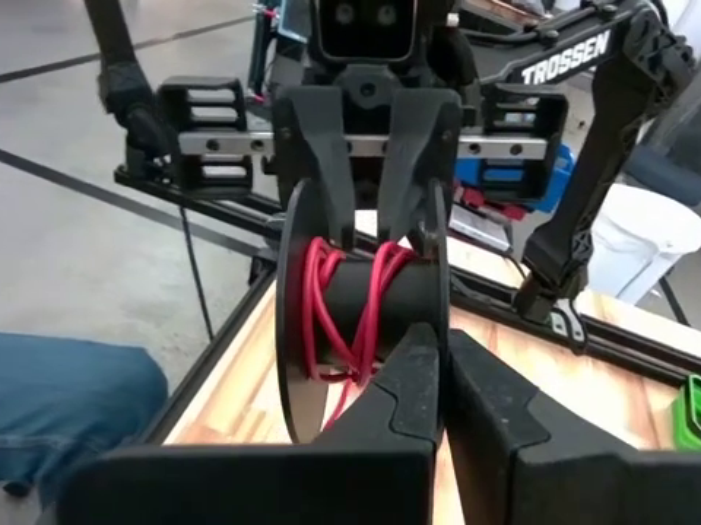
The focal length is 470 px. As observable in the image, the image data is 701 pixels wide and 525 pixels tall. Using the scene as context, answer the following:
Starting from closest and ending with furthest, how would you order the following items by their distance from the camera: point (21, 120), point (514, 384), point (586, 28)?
point (514, 384) < point (586, 28) < point (21, 120)

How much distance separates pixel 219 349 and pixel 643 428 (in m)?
0.544

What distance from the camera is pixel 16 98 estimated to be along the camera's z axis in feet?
7.691

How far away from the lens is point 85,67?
2776 mm

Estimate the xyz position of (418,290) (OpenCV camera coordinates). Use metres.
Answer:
(0.017, 0.007, 0.117)

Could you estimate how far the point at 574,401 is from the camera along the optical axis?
593mm

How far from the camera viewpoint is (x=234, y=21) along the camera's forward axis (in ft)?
13.625

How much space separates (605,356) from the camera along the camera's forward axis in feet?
2.187

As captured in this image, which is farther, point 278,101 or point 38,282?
point 38,282

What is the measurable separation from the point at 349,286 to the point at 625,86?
449 mm

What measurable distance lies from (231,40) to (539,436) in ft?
13.548

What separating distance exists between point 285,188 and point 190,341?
1.401 metres

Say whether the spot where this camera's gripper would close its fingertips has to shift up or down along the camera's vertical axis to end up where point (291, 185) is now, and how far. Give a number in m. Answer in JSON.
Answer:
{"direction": "up", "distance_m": 0.053}

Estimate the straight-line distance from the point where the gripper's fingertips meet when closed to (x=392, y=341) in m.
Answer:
0.014

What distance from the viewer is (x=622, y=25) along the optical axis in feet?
1.224

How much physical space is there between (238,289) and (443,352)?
5.494 feet

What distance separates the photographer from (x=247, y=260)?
1839 mm

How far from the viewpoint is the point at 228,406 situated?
0.477m

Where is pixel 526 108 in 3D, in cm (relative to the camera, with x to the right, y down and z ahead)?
(8.4, -7.4, 21.8)

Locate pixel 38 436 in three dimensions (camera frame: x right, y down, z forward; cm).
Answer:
(-33.8, 19.1, 54.5)

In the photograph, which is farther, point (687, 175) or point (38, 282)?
point (687, 175)

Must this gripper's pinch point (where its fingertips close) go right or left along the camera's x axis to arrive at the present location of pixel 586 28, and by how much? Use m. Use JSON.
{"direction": "right", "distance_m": 0.173}

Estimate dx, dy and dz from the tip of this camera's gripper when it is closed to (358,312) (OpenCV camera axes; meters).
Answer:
(-0.019, -0.006, 0.013)

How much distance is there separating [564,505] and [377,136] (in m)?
0.194

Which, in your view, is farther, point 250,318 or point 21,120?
point 21,120

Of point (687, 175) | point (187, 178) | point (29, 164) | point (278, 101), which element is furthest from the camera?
point (687, 175)

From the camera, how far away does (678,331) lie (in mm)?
770
